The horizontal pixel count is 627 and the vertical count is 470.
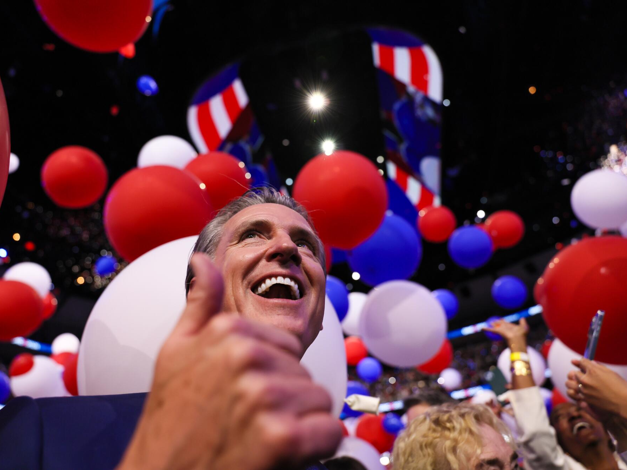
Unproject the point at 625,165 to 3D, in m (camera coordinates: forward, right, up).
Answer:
(6.75, 4.30, 0.96)

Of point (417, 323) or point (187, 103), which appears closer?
point (417, 323)

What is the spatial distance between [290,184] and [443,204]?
314 centimetres

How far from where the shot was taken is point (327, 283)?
135 inches

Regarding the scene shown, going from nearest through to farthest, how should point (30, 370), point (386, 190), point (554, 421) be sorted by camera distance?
point (554, 421) < point (386, 190) < point (30, 370)

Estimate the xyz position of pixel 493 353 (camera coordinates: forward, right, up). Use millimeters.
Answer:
(12900, 4762, -3138)

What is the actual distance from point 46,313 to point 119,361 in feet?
12.3

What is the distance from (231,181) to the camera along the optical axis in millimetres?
2682

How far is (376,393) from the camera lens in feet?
44.3

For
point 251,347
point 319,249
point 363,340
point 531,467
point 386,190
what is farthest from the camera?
point 363,340

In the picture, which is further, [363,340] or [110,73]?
[110,73]

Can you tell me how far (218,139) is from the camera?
6.05 meters

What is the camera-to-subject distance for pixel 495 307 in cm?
1272

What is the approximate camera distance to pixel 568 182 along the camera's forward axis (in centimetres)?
960

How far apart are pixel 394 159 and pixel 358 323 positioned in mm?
3962

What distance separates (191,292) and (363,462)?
2268 millimetres

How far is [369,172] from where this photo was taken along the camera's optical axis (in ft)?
9.41

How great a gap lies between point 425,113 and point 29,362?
529cm

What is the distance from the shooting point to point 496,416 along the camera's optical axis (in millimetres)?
1699

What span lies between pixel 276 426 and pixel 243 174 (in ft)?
8.37

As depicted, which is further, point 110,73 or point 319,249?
point 110,73

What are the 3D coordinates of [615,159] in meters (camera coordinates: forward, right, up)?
(7.19, 4.44, 1.12)

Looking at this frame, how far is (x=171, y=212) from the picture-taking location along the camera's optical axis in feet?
6.95
